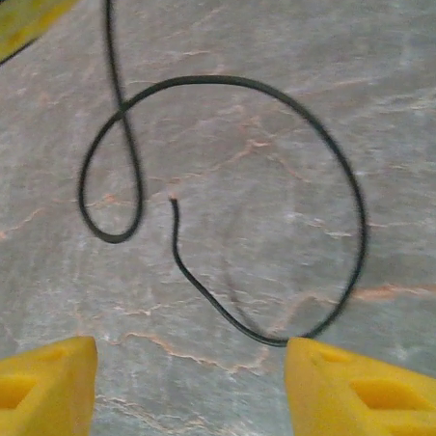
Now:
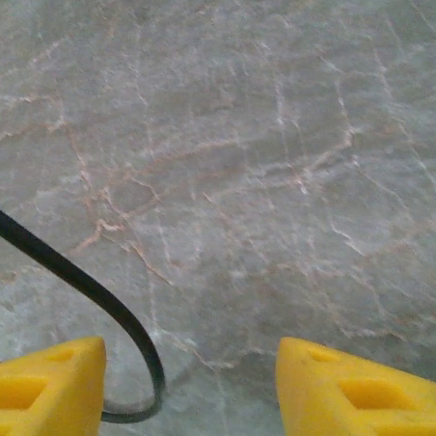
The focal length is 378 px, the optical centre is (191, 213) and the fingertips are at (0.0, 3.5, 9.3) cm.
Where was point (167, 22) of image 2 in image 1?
out of view
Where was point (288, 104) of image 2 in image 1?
[413, 50]
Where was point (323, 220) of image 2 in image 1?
[433, 134]
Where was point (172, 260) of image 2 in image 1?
[307, 166]
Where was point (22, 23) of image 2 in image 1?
out of view
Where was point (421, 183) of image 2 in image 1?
out of view
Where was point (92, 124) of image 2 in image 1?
[246, 70]
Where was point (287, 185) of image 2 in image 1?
[406, 110]
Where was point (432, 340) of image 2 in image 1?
out of view
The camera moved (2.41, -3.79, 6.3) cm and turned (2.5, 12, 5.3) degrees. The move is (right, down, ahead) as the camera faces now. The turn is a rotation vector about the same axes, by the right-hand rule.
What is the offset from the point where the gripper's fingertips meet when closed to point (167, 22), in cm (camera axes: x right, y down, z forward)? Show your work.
In image 1: out of view, so can't triangulate
Depth by eye ≈ 17.7 cm
Right of the camera = (x − centre x) × depth ÷ focal length = (167 − 191) × 17.7 ÷ 378 = -1.1 cm
Down from the camera = (y − centre y) × depth ÷ focal length = (22 − 213) × 17.7 ÷ 378 = -8.9 cm
Offset = (right, down, depth) − fingertips = (-1.1, -8.9, 17.7) − (0.0, 3.5, 9.3) = (-1.1, -12.4, 8.4) cm
Is that point where the fingertips would close? no
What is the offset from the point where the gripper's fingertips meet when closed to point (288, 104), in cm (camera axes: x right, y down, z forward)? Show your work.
In image 1: (413, 50)
Lens distortion: small
Without the rotation = (413, 50) rotated by (-2.5, -12, -5.3) degrees = (301, 68)
Disparity in y = 68 − 104 = -36 px
Pixels from centre = 68 − 213 = -145 px
Depth = (focal length × move down − pixels from centre × move ahead) ÷ disparity = (378 × (-3.79) − (-145) × 6.3) ÷ (-36) = (-1432.62 − (-913.5)) ÷ (-36) = -519.12 ÷ (-36) = 14.4 cm
Right of the camera = (x − centre x) × depth ÷ focal length = (288 − 191) × 14.4 ÷ 378 = 3.7 cm
Down from the camera = (y − centre y) × depth ÷ focal length = (104 − 213) × 14.4 ÷ 378 = -4.2 cm
Offset = (right, down, depth) − fingertips = (3.7, -4.2, 14.4) − (0.0, 3.5, 9.3) = (3.7, -7.7, 5.1) cm
Is that point where the fingertips would close? no
